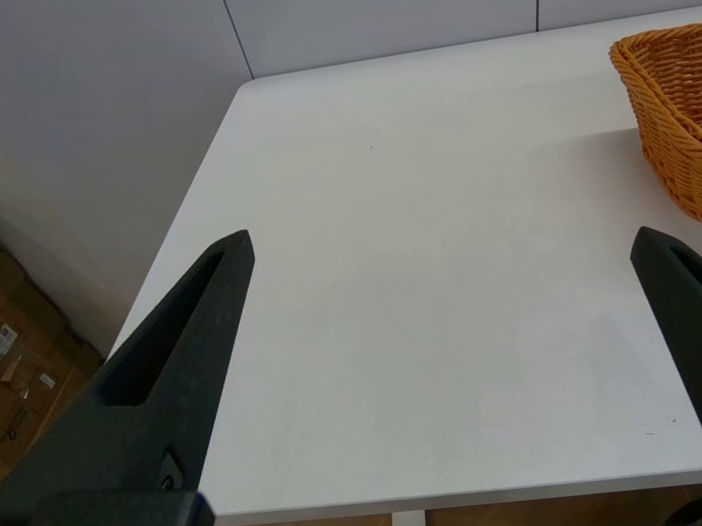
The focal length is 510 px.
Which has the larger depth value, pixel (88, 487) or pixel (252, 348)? Pixel (252, 348)
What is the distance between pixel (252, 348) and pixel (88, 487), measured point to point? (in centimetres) Around 30.6 cm
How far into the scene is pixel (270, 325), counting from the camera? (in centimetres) Around 37.9 cm
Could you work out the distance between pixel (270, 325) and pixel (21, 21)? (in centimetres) Around 55.0 cm
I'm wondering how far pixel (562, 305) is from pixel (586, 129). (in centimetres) Around 22.6 cm
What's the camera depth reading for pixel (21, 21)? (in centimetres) Around 65.8 cm
